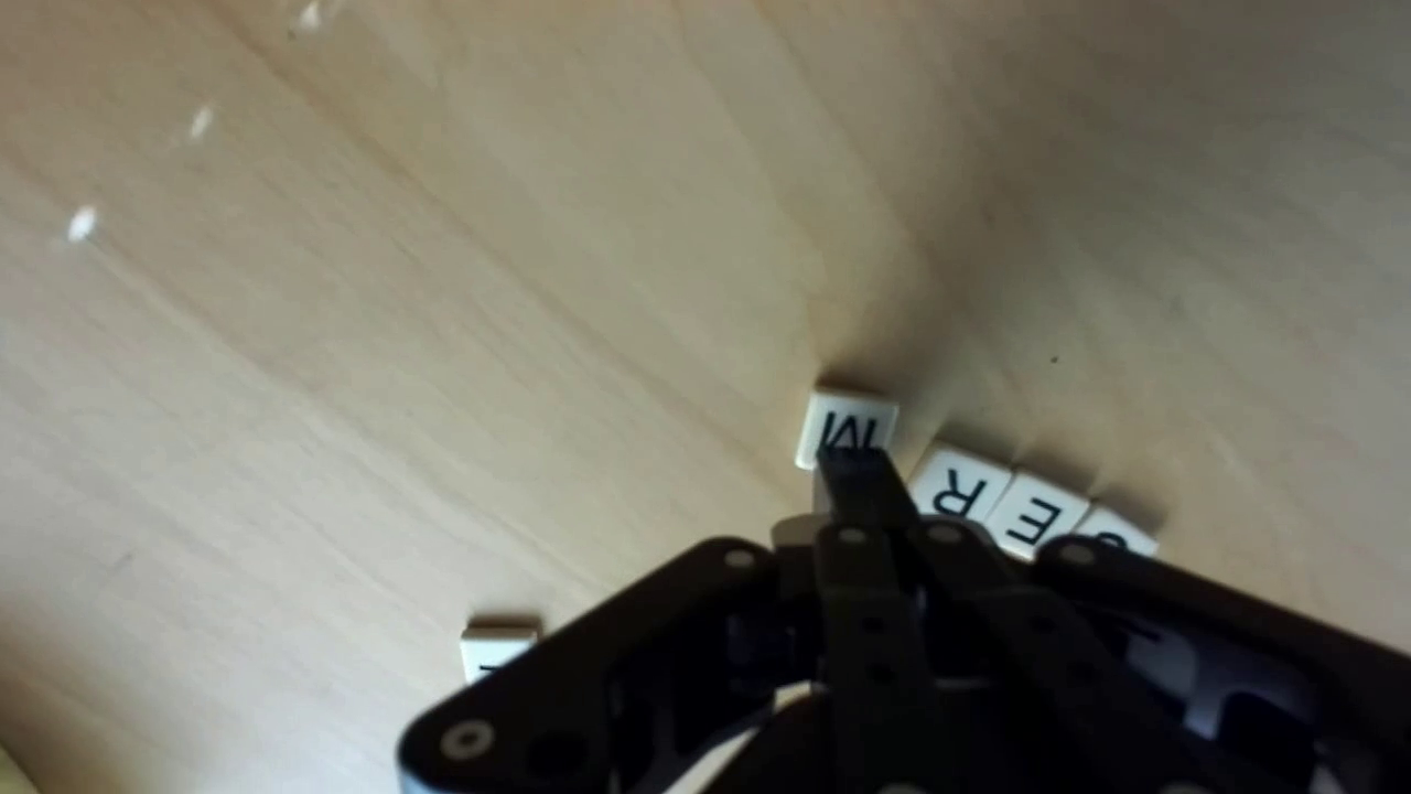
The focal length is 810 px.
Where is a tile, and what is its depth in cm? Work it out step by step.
Pixel: (850, 420)
Opposite edges: (803, 428), (891, 437)
Apparent size = √((891 - 803)² + (437 - 428)²) = 88 px
Physical size ≈ 1.9 cm
Distance = focal length · physical size / apparent size = 810 · 1.9 / 88 = 17.5 cm
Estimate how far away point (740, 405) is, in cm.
17.2
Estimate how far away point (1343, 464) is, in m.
0.176
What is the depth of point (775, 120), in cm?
14.7
